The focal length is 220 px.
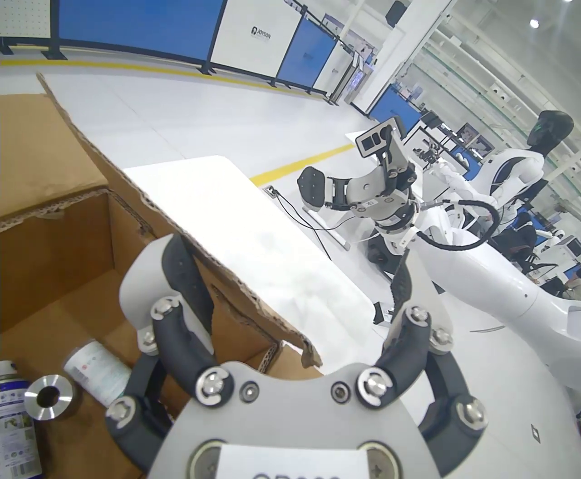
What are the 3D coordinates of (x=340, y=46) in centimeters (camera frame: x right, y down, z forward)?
(87.5, -389.5, 417.4)

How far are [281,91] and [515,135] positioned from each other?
6.686 meters

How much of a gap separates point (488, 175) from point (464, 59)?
6833 mm

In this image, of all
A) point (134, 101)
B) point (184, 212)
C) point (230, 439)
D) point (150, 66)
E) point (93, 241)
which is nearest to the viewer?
point (230, 439)

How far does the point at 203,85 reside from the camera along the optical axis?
2.268 meters

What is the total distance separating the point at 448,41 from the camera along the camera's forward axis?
5.162 m

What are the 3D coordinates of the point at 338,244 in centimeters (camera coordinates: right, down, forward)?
(32.4, 3.4, 165.9)

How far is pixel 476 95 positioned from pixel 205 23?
7107 mm

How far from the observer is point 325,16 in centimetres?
481.5

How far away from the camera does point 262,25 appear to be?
100.67 inches

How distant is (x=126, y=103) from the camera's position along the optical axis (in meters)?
1.487

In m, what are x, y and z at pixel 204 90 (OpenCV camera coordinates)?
(-0.975, -1.586, 2.229)

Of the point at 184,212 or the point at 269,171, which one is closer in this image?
the point at 184,212

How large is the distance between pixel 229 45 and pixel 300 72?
1804 mm

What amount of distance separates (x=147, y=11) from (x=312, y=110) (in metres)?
2.732

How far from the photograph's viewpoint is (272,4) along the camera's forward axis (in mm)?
2416

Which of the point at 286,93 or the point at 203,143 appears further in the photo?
the point at 286,93

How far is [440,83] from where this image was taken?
5.789 meters

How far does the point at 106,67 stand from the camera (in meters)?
1.601

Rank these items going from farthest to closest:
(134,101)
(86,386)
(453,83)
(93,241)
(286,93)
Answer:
1. (453,83)
2. (286,93)
3. (134,101)
4. (93,241)
5. (86,386)

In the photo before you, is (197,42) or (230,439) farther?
(197,42)

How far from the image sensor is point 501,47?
4.601m

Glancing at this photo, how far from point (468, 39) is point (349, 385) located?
330.94 inches
